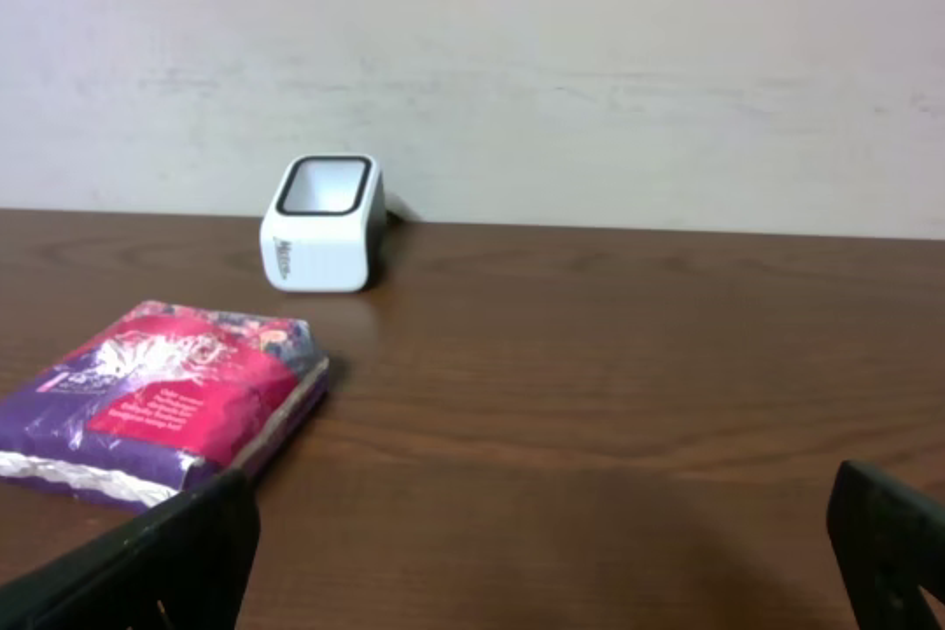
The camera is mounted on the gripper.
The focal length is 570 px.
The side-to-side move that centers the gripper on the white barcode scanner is 173mm left.
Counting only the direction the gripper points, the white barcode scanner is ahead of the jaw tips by 384mm.
